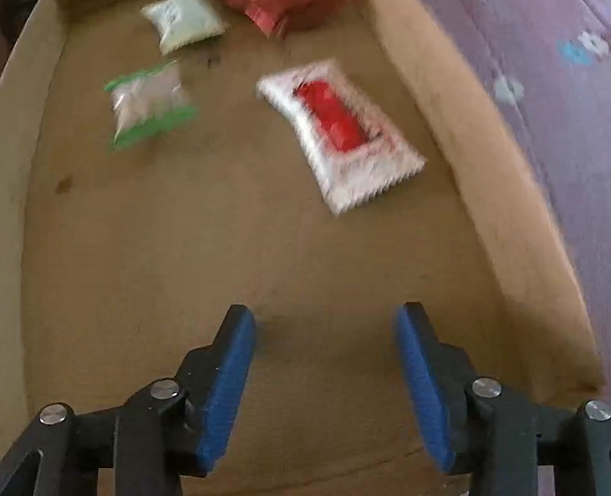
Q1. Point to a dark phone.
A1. This photo doesn't show any dark phone.

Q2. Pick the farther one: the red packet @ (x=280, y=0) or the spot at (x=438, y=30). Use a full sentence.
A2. Measured from the camera, the farther of the red packet @ (x=280, y=0) and the spot at (x=438, y=30) is the red packet @ (x=280, y=0).

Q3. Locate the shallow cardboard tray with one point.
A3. (x=445, y=101)

